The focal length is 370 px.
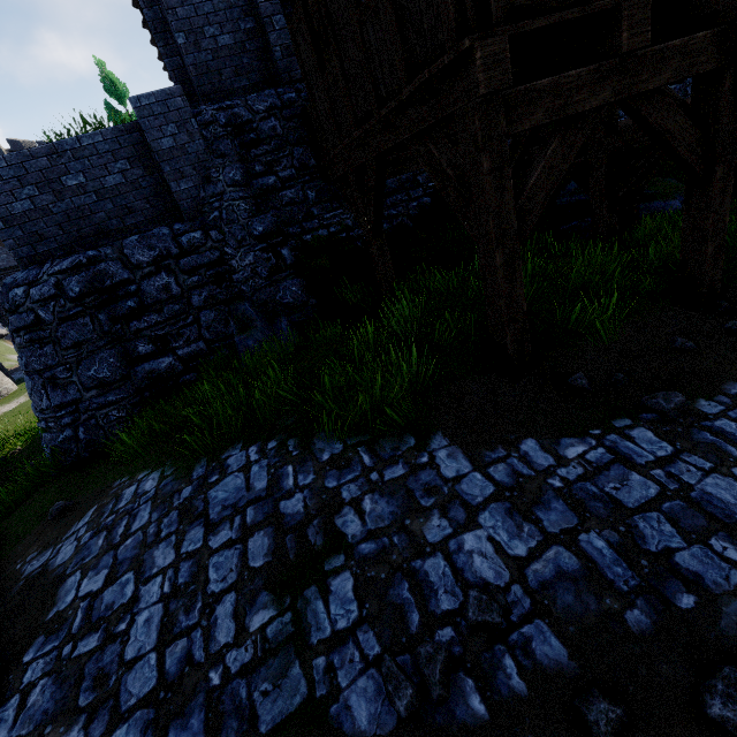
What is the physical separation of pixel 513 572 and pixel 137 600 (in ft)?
9.85

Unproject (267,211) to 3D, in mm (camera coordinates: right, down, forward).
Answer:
(-2260, -3526, 8266)

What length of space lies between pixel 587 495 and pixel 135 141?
9496mm

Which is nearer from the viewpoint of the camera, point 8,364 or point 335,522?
point 335,522

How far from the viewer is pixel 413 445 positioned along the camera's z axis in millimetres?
3508

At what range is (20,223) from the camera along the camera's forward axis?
23.6ft

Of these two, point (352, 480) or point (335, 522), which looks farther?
point (352, 480)

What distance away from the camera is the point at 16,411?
21.2 m

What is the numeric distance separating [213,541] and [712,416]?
454cm

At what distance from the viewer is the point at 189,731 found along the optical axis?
2271 millimetres

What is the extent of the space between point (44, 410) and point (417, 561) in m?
8.19

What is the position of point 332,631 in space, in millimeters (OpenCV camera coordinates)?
(-240, 1743, 2441)

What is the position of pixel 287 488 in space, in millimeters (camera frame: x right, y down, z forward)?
(-768, 1138, 3484)

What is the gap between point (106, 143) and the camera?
720 centimetres

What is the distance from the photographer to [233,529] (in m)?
3.32

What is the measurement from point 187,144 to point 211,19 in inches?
113

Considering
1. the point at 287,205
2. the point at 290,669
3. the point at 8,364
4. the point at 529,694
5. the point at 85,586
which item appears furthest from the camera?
the point at 8,364

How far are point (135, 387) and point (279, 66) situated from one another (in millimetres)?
7556

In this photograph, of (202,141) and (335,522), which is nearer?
(335,522)

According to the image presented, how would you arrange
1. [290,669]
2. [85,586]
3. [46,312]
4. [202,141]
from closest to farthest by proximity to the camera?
[290,669] < [85,586] < [46,312] < [202,141]

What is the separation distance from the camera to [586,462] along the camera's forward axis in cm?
300

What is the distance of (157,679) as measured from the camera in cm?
255

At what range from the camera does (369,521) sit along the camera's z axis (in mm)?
2979
